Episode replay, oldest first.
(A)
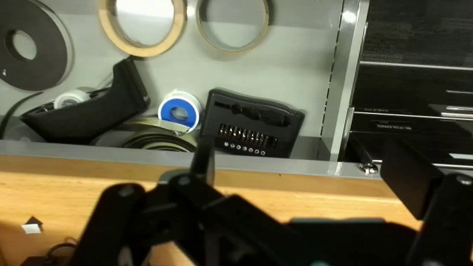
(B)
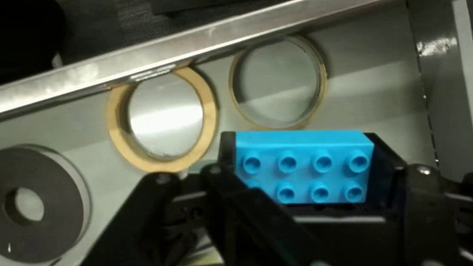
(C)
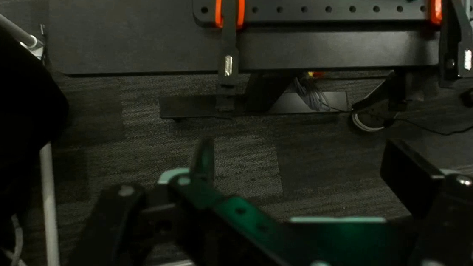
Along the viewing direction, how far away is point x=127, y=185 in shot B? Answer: I'd estimate 33.7 cm.
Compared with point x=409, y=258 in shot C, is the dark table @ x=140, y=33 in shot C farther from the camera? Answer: Yep
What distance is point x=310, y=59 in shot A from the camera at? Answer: I'd estimate 42.2 cm.
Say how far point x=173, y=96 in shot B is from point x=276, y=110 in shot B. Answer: 10.7 cm or so.
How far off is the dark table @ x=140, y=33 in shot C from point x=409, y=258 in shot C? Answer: Just about 36.0 cm.
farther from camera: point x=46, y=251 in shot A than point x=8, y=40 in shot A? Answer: Nope
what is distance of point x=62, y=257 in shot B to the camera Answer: I'd estimate 35.0 cm.
